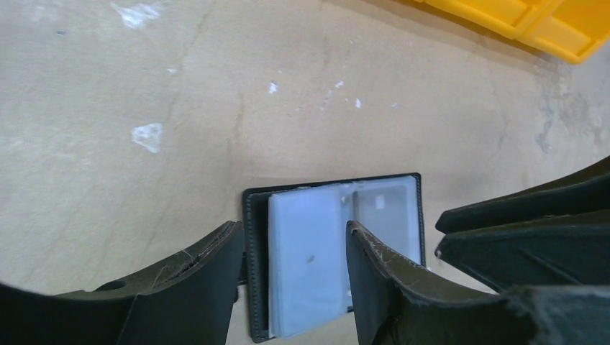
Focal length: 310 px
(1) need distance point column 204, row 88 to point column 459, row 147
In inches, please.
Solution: 9.3 in
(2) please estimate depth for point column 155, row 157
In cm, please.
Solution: 17.9 cm
